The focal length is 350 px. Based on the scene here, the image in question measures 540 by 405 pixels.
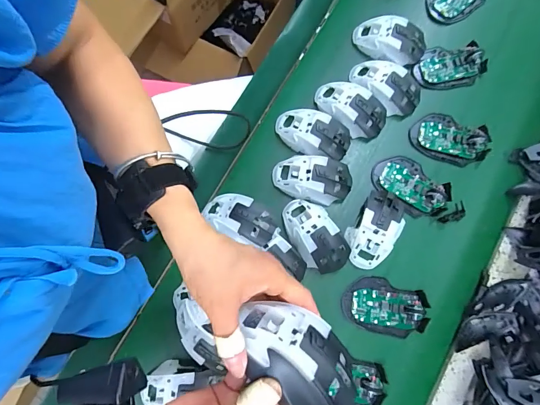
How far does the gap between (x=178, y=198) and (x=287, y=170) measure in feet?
0.90

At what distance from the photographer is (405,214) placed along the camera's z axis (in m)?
0.52

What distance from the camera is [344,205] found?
1.761 ft

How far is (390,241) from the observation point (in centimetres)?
49.2

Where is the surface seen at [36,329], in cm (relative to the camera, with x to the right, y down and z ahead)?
(-14.7, 8.0, 22.2)

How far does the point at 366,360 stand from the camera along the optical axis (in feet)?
1.57

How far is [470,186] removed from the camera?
1.743 feet

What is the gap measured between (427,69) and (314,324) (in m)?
0.47

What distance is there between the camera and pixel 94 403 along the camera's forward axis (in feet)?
0.93

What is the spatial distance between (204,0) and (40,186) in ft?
3.57

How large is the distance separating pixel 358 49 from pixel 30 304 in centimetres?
56.4

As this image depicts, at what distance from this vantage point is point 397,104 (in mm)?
552

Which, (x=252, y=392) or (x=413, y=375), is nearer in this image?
(x=252, y=392)

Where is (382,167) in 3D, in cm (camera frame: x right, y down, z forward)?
(17.2, -5.3, 54.1)

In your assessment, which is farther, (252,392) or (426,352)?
(426,352)

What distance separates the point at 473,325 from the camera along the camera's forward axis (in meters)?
0.49

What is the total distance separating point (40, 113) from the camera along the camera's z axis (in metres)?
0.20

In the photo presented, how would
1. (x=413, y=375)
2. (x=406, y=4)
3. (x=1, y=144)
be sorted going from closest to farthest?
(x=1, y=144) < (x=413, y=375) < (x=406, y=4)

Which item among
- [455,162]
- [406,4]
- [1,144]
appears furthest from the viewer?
[406,4]

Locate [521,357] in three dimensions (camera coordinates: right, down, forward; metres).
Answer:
(0.317, 0.195, 0.444)

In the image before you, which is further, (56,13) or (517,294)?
(517,294)

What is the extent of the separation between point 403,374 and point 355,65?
1.538 ft

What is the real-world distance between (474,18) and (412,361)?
1.851ft
